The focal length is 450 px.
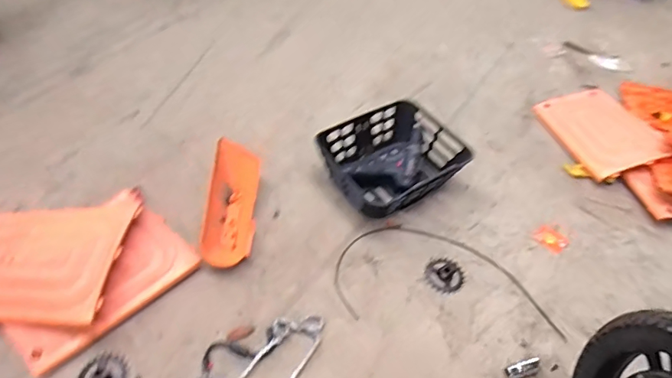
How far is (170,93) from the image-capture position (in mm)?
1307

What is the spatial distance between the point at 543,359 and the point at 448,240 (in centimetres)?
30.7

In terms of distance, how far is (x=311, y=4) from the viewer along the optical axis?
5.327ft

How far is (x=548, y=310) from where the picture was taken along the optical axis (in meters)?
0.945

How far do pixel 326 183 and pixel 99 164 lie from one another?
1.825 feet

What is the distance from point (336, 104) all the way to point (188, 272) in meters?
0.658

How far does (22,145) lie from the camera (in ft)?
3.710

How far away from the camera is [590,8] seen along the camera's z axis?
185.5 centimetres

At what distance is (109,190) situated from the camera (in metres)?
1.097

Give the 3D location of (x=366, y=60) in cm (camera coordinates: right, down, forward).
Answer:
(10.1, -41.9, 145.7)

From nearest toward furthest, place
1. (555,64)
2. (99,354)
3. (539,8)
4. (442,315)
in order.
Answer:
(99,354) < (442,315) < (555,64) < (539,8)

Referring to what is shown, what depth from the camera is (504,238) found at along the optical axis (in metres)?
1.060

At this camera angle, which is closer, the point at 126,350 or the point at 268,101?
the point at 126,350

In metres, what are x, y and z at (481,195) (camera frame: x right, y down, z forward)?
(0.367, 0.016, 1.133)

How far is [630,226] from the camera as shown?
111.1 cm

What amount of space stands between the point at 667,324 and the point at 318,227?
0.660 meters

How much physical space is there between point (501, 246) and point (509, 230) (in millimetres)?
54

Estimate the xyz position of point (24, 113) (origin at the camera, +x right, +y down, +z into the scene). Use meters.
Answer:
(-0.823, -0.199, 1.185)

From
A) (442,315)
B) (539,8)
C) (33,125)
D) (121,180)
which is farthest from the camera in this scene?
(539,8)

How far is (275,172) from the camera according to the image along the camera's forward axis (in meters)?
1.132

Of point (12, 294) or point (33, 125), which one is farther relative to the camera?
point (33, 125)

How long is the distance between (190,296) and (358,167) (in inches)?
18.96

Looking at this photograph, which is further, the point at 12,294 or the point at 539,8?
the point at 539,8
